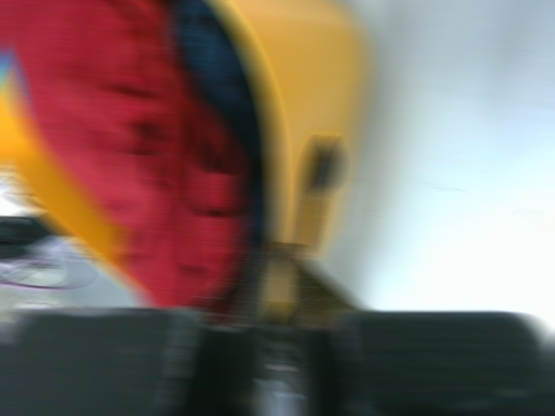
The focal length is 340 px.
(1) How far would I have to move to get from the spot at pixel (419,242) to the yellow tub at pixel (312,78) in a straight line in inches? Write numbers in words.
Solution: Six inches
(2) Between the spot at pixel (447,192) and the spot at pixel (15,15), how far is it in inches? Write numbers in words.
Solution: Twelve inches
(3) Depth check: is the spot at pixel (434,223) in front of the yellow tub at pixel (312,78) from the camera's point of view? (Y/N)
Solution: N
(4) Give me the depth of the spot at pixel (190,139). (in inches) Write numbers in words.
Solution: Six inches
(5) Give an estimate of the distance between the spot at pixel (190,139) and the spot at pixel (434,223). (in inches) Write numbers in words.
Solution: Seven inches
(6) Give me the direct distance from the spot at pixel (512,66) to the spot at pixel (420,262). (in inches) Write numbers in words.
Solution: Five inches
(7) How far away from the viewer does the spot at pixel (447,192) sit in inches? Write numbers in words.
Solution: Eight inches
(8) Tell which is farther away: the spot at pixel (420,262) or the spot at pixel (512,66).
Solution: The spot at pixel (420,262)
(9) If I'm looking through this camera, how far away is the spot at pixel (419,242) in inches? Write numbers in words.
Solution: Nine inches
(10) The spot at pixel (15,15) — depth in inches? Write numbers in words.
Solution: Nine inches
